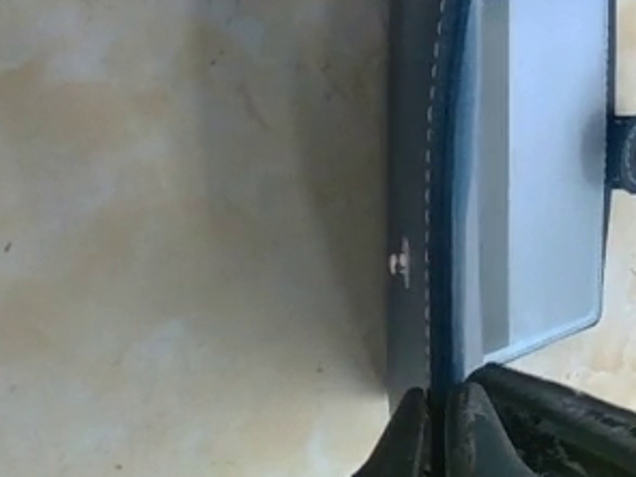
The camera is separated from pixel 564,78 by 22.7 centimeters.
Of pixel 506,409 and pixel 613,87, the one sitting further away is pixel 613,87.
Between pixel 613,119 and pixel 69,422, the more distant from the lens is pixel 613,119.
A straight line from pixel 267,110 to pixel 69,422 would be 7.0 centimeters long.
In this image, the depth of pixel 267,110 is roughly 19.0 centimeters.
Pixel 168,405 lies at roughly 18.7 centimeters from the camera.
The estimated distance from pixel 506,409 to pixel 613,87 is 13.4 centimeters.
